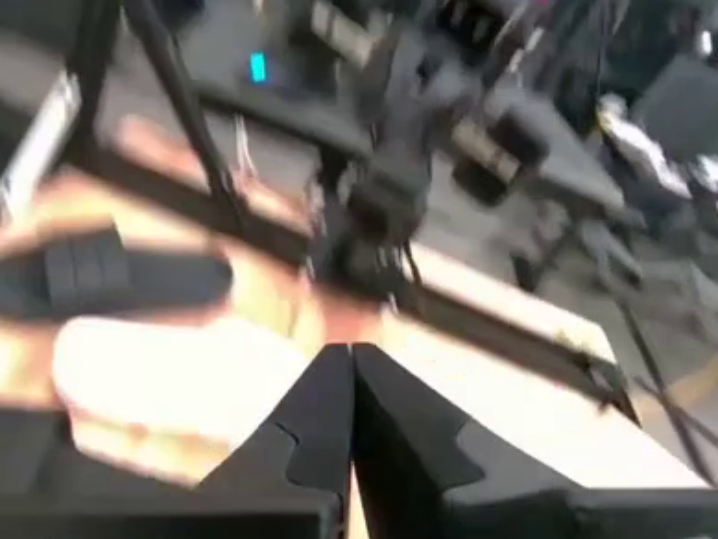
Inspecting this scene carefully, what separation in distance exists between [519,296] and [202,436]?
57.1cm

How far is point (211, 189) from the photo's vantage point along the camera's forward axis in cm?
67.7

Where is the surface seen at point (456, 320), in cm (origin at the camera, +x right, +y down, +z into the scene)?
(12.1, 6.4, 77.8)

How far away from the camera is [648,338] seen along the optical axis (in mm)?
2985

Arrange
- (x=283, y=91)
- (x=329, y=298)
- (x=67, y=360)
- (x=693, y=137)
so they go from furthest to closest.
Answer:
1. (x=693, y=137)
2. (x=283, y=91)
3. (x=329, y=298)
4. (x=67, y=360)

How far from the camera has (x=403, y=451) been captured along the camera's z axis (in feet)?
0.23

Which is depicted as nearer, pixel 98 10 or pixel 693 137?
pixel 98 10

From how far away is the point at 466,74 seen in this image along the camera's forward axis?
0.39 metres

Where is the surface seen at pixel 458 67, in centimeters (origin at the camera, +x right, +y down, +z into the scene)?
(6.2, -12.8, 38.6)

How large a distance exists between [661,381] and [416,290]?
2349 mm

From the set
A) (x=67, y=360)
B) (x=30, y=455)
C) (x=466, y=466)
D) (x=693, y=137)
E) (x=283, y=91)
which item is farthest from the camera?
(x=693, y=137)

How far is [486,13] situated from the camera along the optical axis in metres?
0.38

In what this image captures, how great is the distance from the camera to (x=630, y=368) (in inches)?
106.04

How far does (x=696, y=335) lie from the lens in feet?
10.68

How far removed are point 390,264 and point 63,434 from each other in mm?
455

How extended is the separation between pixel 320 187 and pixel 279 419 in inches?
32.40

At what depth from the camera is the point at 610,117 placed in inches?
118.68

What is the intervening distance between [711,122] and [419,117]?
324.1 centimetres

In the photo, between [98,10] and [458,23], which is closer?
[458,23]

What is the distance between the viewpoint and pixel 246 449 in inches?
2.58

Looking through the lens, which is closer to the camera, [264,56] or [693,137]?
[264,56]

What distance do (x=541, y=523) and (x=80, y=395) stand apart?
18.05 inches

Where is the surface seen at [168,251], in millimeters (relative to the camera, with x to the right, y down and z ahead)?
(-194, -18, 594)
